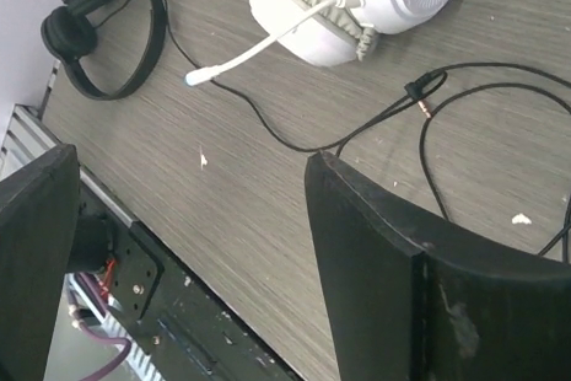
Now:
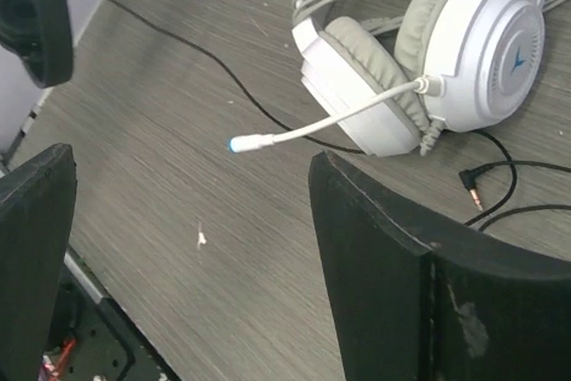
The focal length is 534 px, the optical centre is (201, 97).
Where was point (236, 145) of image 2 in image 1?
[192, 79]
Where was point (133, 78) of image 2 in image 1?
[130, 24]
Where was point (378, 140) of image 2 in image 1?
[320, 53]
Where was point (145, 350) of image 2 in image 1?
[171, 260]
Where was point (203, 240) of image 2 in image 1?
[204, 161]
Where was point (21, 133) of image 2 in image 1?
[48, 89]
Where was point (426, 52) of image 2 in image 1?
out of view
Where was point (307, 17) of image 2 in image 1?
out of view
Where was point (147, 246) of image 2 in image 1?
[162, 173]
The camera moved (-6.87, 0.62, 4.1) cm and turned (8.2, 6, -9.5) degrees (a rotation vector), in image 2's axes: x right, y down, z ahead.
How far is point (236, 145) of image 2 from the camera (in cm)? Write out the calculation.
Same point in image 1: (192, 79)
Lens distortion: small
Corrected for the turn = (192, 79) rotated by (-8.2, -6, 9.5) degrees = (132, 150)
Parallax in x = 132 - 236 = -104 px
Pixels from centre = 132 - 201 = -69 px
Depth = (focal length * move right - pixels from centre * move ahead) / parallax = (534 * (-6.87) - (-69) * 4.1) / (-104) = (-3668.58 - (-282.9)) / (-104) = -3385.68 / (-104) = 32.6 cm
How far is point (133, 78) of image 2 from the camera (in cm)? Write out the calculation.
Same point in image 1: (130, 24)
Lens distortion: small
Corrected for the turn = (130, 24) rotated by (-8.2, -6, 9.5) degrees = (80, 85)
Parallax in x = 80 - 133 = -53 px
Pixels from centre = 80 - 201 = -121 px
Depth = (focal length * move right - pixels from centre * move ahead) / parallax = (534 * (-6.87) - (-121) * 4.1) / (-53) = (-3668.58 - (-496.1)) / (-53) = -3172.48 / (-53) = 59.9 cm
